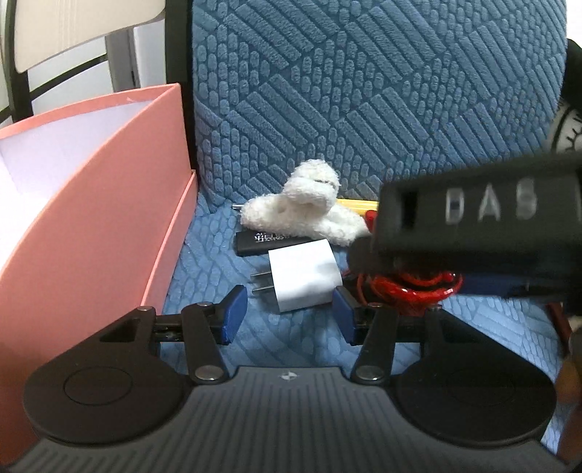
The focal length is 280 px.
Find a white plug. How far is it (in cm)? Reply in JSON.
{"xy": [306, 275], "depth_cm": 17.1}
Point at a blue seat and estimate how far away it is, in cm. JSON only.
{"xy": [391, 89], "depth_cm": 19.0}
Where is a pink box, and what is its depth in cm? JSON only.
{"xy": [100, 187], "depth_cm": 10.4}
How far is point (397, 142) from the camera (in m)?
0.218
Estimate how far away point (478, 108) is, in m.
0.185
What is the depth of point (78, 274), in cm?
8.8
